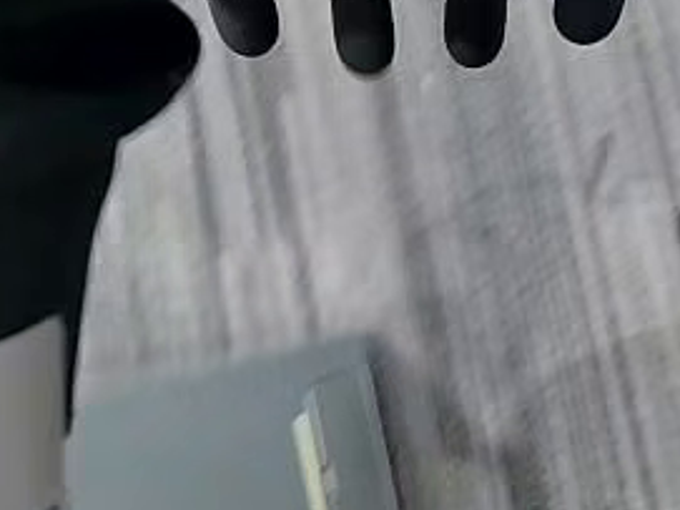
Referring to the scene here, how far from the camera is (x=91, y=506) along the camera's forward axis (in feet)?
1.266

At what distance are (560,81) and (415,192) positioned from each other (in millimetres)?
153

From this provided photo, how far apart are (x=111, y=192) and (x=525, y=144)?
43.6cm

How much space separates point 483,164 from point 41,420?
0.611 meters

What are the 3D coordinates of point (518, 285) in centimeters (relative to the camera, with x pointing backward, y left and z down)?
(-64.5, -14.8, 2.5)

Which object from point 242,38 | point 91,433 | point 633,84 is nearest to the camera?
point 242,38

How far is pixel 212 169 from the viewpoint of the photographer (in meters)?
0.776

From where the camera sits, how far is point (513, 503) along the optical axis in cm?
65.2

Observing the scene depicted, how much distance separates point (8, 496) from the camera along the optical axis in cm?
7.2

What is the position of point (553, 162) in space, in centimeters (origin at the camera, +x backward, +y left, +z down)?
(-63.3, -17.5, -7.6)

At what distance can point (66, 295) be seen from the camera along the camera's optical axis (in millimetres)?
68

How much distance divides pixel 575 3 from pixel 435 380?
1.764ft

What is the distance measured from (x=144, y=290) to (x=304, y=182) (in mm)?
215

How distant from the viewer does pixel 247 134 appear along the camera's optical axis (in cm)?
75.7

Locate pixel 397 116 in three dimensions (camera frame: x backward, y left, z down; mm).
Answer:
(-687, -51, -121)

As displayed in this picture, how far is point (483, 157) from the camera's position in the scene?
25.85 inches

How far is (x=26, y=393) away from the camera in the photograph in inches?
2.66

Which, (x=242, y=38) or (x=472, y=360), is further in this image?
(x=472, y=360)

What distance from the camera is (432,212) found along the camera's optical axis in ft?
2.214

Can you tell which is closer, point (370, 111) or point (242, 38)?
point (242, 38)

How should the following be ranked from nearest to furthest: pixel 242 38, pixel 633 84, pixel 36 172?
pixel 36 172 → pixel 242 38 → pixel 633 84

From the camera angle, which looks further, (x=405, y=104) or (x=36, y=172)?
(x=405, y=104)

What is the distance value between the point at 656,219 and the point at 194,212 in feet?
1.418
